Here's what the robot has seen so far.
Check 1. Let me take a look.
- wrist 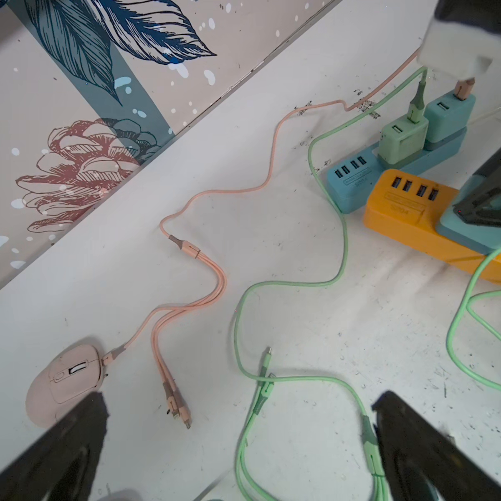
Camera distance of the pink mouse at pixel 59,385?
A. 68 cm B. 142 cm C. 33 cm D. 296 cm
C. 33 cm
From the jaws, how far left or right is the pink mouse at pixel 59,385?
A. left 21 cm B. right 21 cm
A. left 21 cm
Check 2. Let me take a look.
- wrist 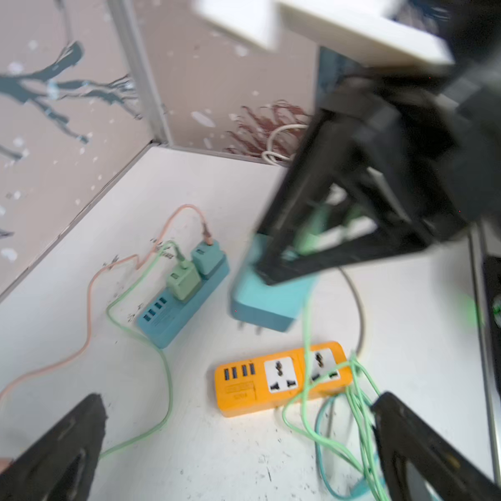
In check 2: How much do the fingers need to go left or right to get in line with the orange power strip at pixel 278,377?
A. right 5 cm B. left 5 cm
A. right 5 cm
